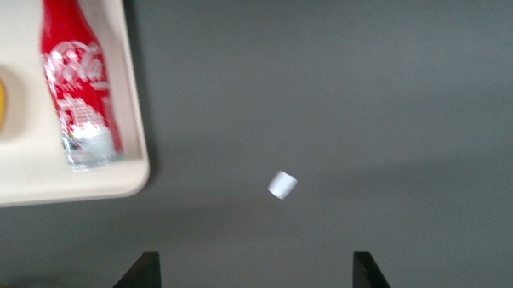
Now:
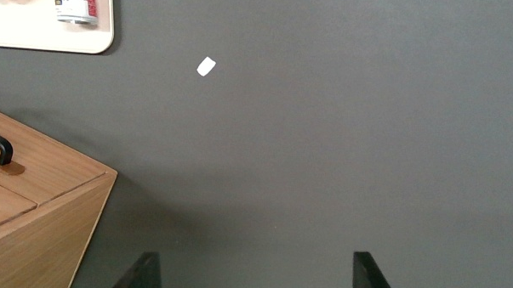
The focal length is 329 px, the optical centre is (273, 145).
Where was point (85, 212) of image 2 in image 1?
out of view
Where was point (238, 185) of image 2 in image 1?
out of view
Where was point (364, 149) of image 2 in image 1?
[487, 251]
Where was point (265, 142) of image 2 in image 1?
hidden
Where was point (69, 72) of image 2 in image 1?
[88, 220]
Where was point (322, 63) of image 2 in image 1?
[432, 159]
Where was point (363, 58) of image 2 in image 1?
[483, 146]
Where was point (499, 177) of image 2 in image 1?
out of view
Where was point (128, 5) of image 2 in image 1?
[163, 122]
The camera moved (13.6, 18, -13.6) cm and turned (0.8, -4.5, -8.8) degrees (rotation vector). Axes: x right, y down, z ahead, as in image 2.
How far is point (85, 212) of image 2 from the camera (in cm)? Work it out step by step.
In image 1: out of view, so can't triangulate
Estimated depth ≈ 50.2 cm
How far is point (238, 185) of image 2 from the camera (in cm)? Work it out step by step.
In image 1: out of view, so can't triangulate
Estimated depth ≈ 55.5 cm
